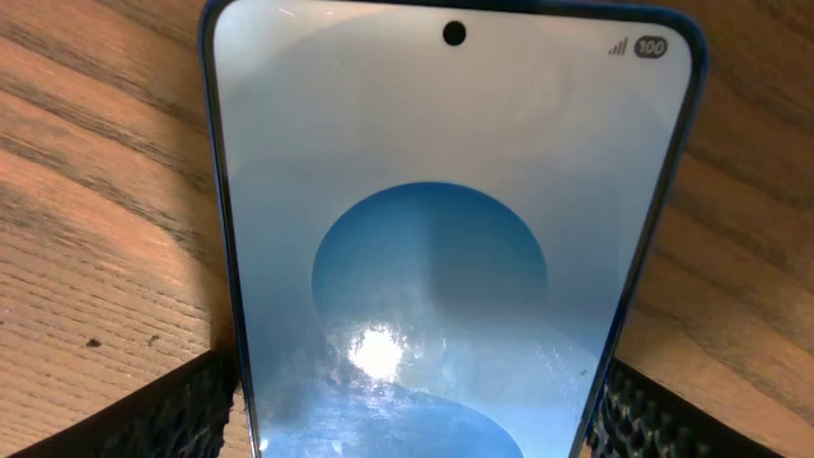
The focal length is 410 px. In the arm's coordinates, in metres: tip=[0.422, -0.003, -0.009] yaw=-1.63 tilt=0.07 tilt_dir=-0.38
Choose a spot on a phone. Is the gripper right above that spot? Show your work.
Phone: at (413, 414)
Spot straight below the gripper: (406, 375)
Offset right in the image ≈ 0.002 m
Offset up in the image ≈ -0.004 m
Image right, in the arm's axes = (cos(yaw), sin(yaw)) = (cos(-1.63), sin(-1.63)) = (-0.059, -0.998)
Image up, in the arm's axes = (-sin(yaw), cos(yaw)) = (0.998, -0.059)
Move = offset right × image right + offset up × image up = 0.002 × (-0.059, -0.998) + (-0.004) × (0.998, -0.059) = (-0.004, -0.002) m
Goal = tip + move = (0.422, -0.003) + (-0.004, -0.002) = (0.418, -0.005) m
Distance to move = √((-0.004)² + (-0.002)²) = 0.004 m
Lined up (within 0.02 m)? 0.004 < 0.02, so yes
